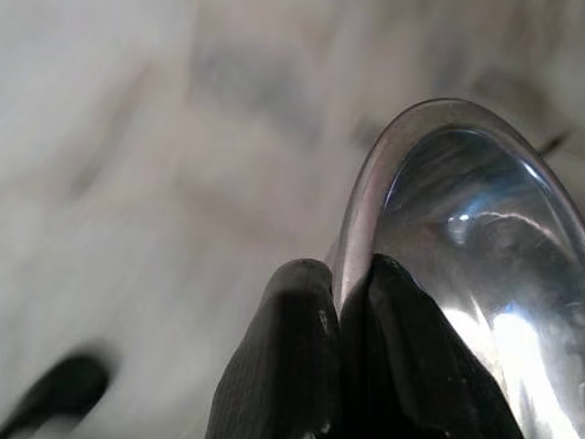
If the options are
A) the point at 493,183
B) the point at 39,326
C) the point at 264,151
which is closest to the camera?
the point at 493,183

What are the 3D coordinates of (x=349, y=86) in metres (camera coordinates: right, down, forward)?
(0.109, -0.248, 0.913)

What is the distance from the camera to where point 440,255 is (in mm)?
171

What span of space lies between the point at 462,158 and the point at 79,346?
23.03 inches

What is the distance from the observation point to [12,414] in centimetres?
55.3

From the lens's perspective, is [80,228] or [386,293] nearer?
[386,293]

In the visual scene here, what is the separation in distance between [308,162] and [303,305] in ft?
2.58

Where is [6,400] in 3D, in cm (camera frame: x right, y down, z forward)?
(-33.6, 21.3, 55.4)

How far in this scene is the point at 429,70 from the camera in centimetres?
101.3

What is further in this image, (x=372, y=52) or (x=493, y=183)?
(x=372, y=52)

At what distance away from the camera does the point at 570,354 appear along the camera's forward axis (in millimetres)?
188

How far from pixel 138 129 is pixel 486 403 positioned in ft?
2.29

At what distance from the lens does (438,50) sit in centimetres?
103.7

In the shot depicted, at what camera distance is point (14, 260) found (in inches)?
23.29

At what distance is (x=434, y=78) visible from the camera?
1.02 meters

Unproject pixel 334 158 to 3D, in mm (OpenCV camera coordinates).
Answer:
(77, -108, 872)

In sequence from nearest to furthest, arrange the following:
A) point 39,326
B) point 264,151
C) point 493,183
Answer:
point 493,183, point 39,326, point 264,151

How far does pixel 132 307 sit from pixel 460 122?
58.9 centimetres

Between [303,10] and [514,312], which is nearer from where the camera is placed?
[514,312]

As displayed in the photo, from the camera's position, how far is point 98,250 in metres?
0.64

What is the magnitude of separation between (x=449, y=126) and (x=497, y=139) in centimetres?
3.2

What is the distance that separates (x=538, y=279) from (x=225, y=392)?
6.53 inches

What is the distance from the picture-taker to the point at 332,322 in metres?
0.07
